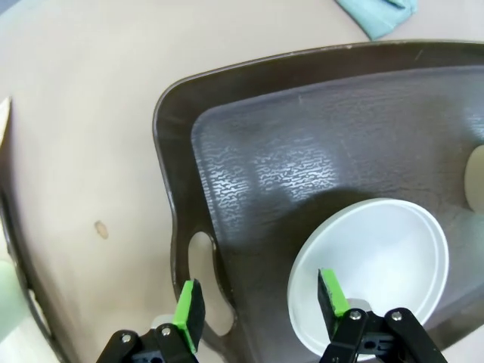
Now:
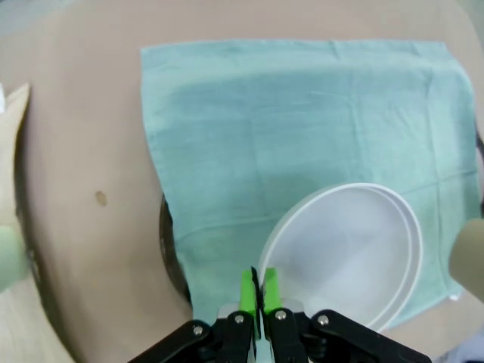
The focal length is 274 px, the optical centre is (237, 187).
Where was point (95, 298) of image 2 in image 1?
hidden
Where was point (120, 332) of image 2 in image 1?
out of view
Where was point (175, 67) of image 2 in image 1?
[189, 51]
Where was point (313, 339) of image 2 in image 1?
on the gripper
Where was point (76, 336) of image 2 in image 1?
out of view
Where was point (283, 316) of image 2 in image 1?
on the gripper
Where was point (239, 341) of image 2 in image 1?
on the gripper
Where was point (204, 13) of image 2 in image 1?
out of view
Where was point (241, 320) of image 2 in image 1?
on the gripper
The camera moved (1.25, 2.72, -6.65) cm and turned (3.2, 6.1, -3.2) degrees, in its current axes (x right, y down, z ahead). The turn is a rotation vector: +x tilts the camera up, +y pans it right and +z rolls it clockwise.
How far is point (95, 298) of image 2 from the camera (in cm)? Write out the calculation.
Same point in image 1: hidden, so can't triangulate
Depth by eye ≈ 23.9 cm
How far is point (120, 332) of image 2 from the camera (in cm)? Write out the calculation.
Same point in image 1: out of view, so can't triangulate
Depth by eye ≈ 24.7 cm
